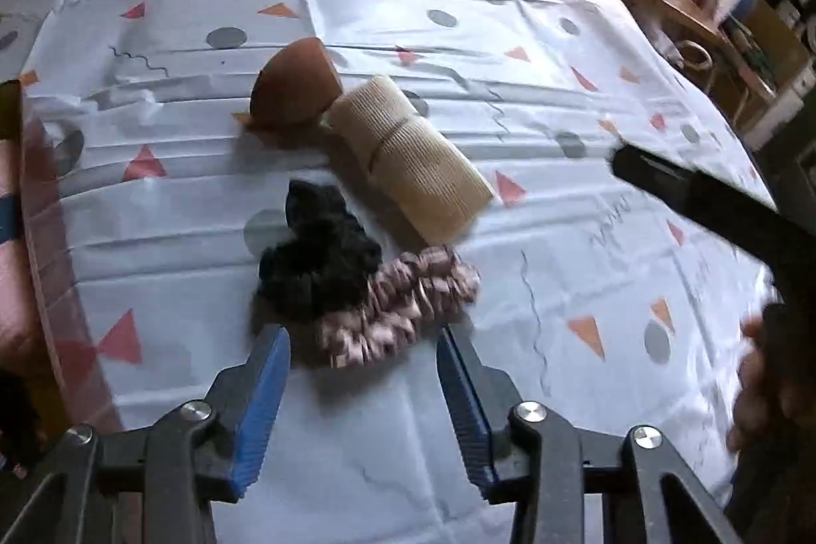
<question>Does the pink scrunchie at column 413, row 289 stretch wider than 0.019 m? Yes or no?</question>
<answer>Yes</answer>
